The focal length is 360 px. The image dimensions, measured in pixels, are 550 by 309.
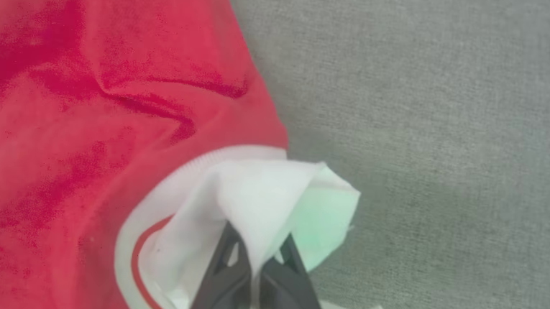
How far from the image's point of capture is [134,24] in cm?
15.8

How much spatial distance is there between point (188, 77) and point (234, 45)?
2.7 centimetres

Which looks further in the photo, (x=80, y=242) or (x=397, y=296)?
(x=397, y=296)

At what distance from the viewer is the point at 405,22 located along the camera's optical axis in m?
0.216

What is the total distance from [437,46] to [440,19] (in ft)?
0.063

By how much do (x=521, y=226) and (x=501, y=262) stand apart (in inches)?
0.84

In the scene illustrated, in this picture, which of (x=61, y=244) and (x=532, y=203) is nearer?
(x=61, y=244)

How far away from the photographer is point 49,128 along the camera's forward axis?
154 mm

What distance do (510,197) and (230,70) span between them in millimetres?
155

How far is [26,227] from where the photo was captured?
5.73 inches

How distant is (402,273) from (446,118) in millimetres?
86

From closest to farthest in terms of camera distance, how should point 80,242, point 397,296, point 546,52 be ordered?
point 80,242 → point 397,296 → point 546,52

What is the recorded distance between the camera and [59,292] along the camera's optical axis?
0.460 ft

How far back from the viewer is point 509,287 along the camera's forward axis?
0.585 ft

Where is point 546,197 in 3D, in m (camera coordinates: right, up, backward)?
(0.139, -0.022, -0.190)

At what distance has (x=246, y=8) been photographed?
217 millimetres

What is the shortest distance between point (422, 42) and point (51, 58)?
0.657 ft

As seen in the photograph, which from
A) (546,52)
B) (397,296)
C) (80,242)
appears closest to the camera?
(80,242)

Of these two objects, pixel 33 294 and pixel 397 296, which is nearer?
pixel 33 294

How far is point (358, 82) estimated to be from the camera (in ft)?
0.668

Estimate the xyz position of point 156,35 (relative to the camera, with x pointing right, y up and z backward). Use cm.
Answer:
(-5.5, 5.5, -16.0)

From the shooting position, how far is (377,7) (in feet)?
0.719

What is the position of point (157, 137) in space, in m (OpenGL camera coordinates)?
(-0.053, 0.008, -0.157)
